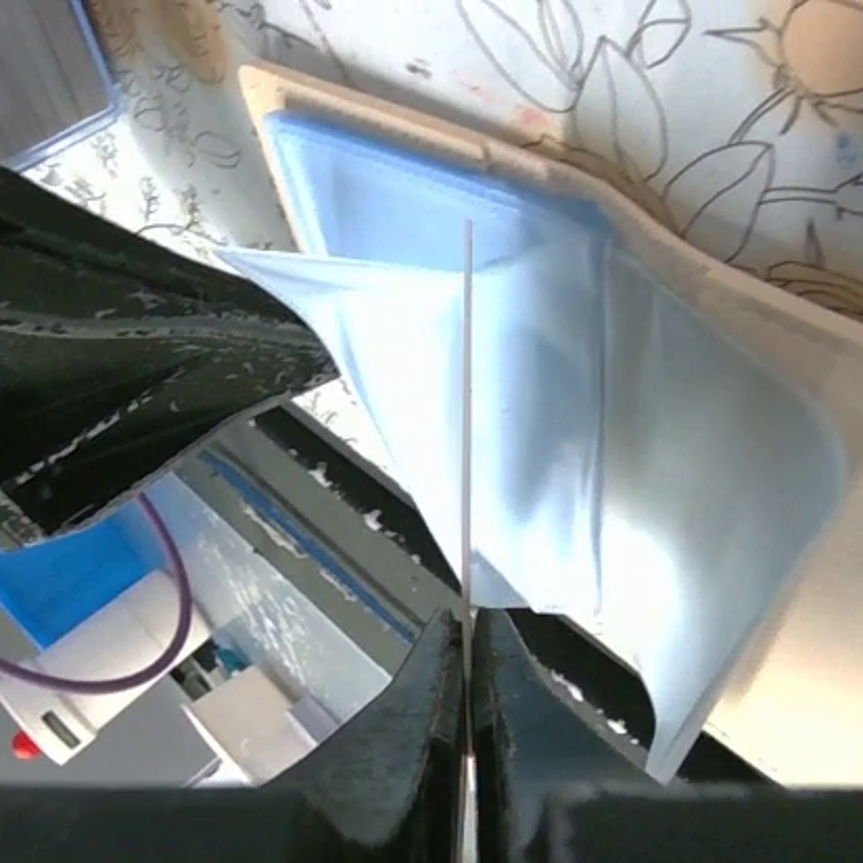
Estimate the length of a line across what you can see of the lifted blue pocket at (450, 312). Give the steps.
Real size ≈ 12.6 cm
Edges: (272, 136), (764, 622)
Apparent size = sqrt((764 - 272)^2 + (622 - 136)^2) = 692 px
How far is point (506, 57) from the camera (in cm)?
12.4
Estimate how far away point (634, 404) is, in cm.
14.5
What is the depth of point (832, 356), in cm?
11.2
